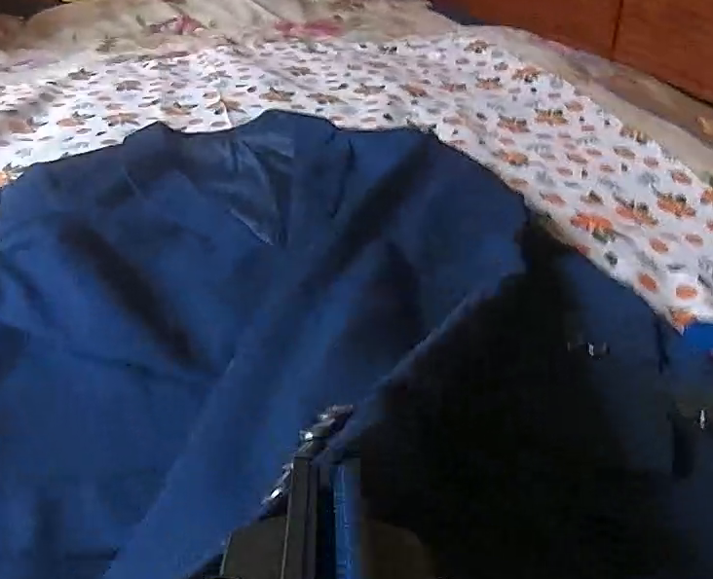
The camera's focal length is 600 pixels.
Question: How far would I have to move to get from pixel [481, 271] to pixel [114, 370] in a straight line in meters? Leave out the unit.
Answer: 0.246

Question: Which sits in front relative to the camera, pixel [223, 422] or pixel [114, 370]?
Answer: pixel [223, 422]

Question: Distance from camera: which is greater, pixel [706, 427] or pixel [551, 51]?
Answer: pixel [551, 51]

Question: Looking at this photo, is pixel [493, 242] or pixel [617, 416] farther from where the picture was taken?
Answer: pixel [493, 242]

Question: What depth would a depth sensor at the camera report for pixel [481, 271] in meters? Leave out the unit.
Answer: 0.405

